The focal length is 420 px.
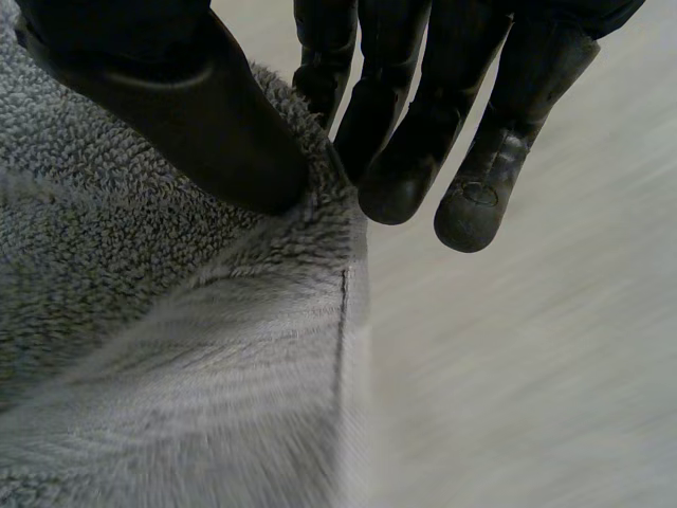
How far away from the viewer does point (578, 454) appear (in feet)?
1.50

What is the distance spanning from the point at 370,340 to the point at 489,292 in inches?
6.32

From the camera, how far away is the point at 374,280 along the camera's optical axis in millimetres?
553

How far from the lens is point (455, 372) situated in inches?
20.03

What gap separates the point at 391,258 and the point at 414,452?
0.24m

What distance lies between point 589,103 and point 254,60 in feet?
1.53

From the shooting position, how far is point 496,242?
1.658 feet

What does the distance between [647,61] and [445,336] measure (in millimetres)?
386

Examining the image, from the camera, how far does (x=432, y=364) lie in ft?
1.70

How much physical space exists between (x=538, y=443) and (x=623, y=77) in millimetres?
428

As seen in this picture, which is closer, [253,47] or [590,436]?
[590,436]

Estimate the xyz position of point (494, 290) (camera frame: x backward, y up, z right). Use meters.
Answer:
(-0.501, -0.048, 0.192)

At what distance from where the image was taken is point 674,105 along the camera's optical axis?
452 millimetres

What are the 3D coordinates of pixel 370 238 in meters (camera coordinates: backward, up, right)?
(-0.559, 0.016, 0.048)

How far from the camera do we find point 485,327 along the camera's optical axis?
0.50 m

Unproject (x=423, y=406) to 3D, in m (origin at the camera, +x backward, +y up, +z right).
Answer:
(-0.518, -0.195, 0.111)

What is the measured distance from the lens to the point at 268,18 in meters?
0.64

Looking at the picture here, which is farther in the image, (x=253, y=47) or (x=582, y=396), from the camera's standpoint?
(x=253, y=47)

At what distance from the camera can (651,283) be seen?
0.45 m

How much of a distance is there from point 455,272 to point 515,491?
260 mm
